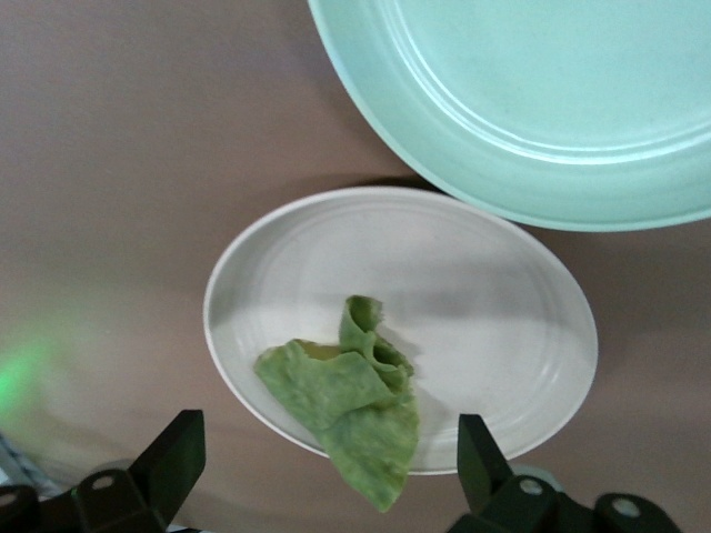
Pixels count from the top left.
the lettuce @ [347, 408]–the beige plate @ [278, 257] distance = 9.7 centimeters
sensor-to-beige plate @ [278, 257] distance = 21.9 centimeters
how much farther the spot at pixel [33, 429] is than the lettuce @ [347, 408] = 17.4 centimeters
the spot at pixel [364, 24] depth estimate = 13.5 centimeters
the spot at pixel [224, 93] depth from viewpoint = 17.6 centimeters
